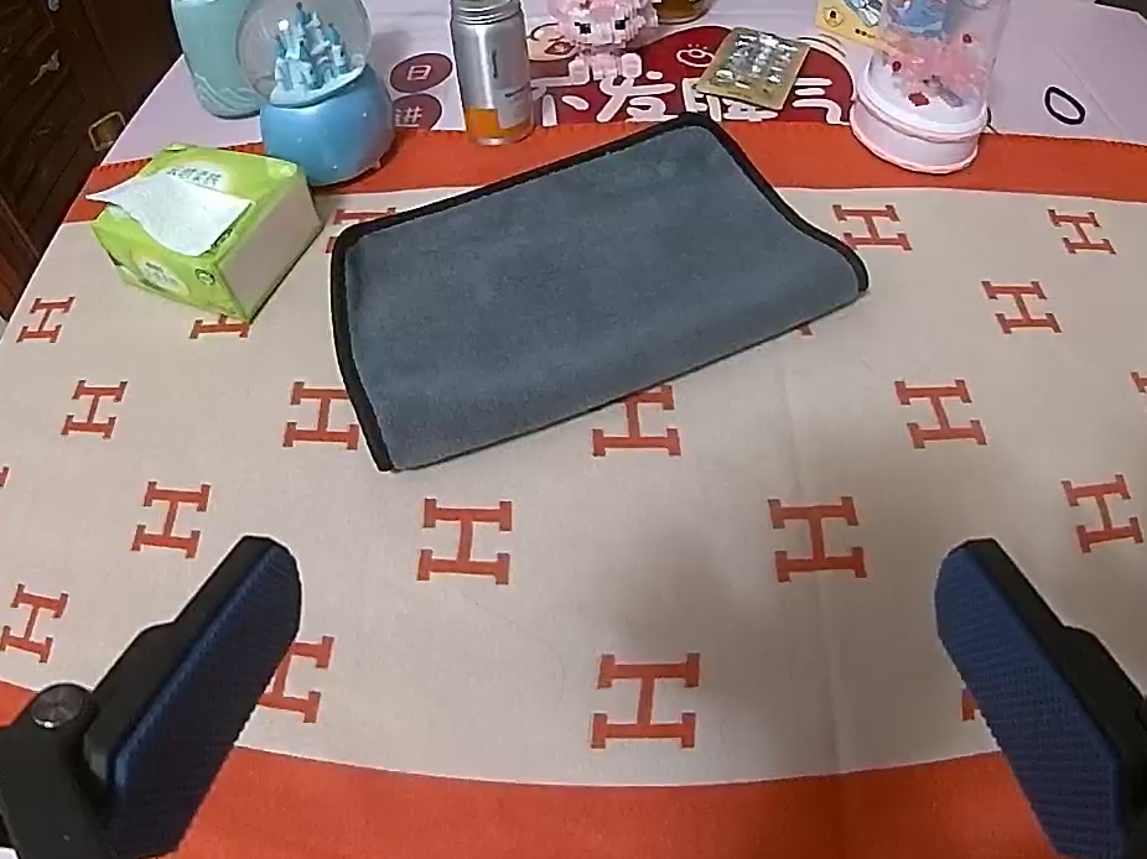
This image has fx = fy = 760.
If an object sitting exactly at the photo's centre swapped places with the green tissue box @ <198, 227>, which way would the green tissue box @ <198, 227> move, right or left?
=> right
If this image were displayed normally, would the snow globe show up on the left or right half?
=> left
